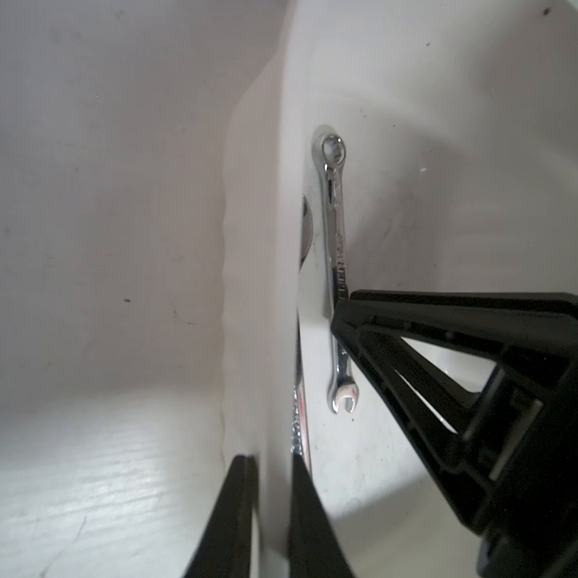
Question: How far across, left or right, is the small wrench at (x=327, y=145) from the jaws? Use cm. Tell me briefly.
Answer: That's 2.4 centimeters to the right.

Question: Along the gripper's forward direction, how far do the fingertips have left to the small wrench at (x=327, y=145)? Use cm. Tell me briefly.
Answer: Approximately 8.1 centimeters.

